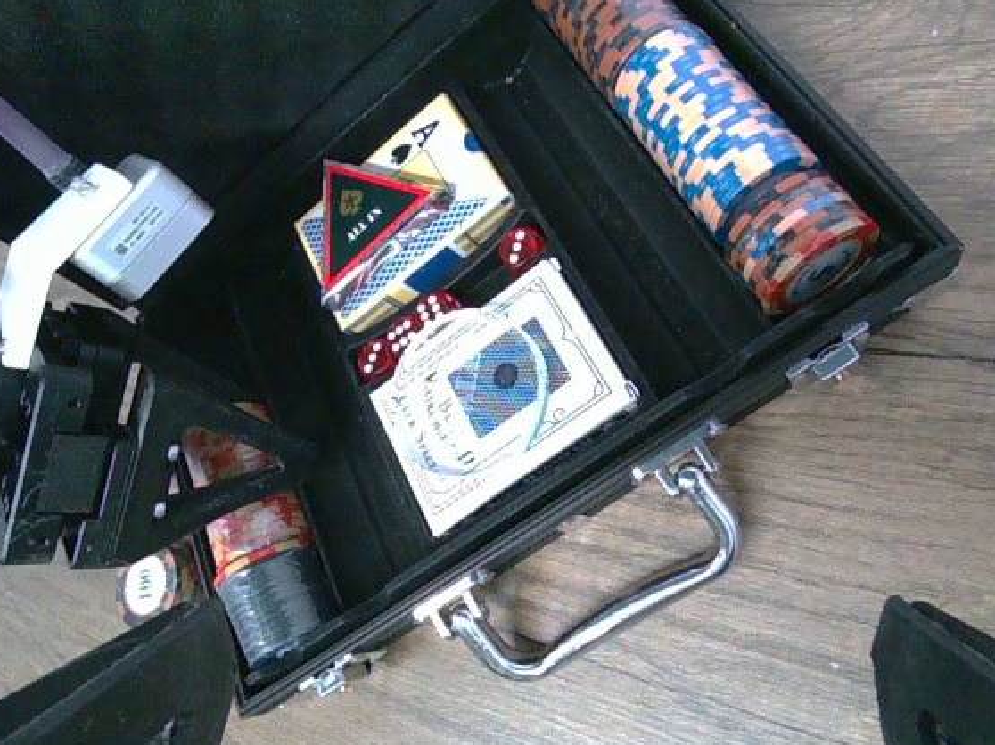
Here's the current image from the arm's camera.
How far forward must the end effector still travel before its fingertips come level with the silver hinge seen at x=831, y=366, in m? 0.119
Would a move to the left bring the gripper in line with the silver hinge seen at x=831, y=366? No
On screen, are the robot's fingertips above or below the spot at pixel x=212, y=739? Above
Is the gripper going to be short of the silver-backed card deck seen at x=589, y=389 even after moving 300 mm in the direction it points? No
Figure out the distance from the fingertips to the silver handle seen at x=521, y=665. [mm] 162
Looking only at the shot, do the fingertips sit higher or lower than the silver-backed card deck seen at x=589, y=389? Lower
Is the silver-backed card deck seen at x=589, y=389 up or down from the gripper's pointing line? down
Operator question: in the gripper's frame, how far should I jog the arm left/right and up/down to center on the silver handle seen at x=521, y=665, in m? left: 0.010; down: 0.119
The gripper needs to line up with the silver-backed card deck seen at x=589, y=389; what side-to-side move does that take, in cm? right: 1.3
